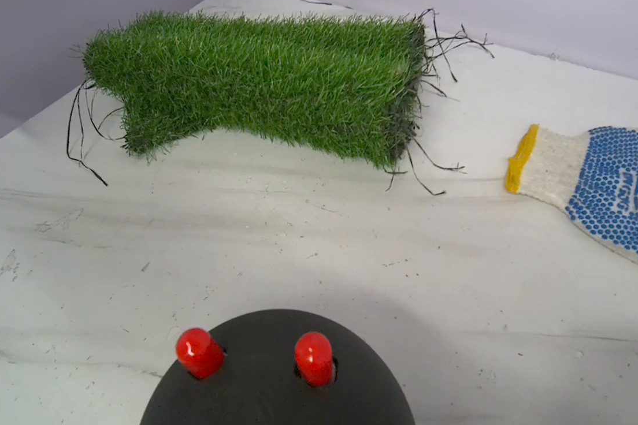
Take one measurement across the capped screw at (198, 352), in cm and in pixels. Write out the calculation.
Physical size ≈ 1.6 cm
Opposite edges: (182, 333), (215, 371)
Size in pixels = √((215 − 182)² + (371 − 333)²) = 50 px
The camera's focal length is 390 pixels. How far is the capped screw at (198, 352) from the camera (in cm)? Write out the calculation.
Distance = focal length × physical size ÷ size in pixels = 390 × 1.6 ÷ 50 = 12.5 cm
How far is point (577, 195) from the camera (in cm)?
28.5
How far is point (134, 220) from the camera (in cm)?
34.2
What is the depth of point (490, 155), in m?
0.330
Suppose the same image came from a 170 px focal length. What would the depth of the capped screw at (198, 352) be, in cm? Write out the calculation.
Distance = focal length × physical size ÷ size in pixels = 170 × 1.6 ÷ 50 = 5.4 cm
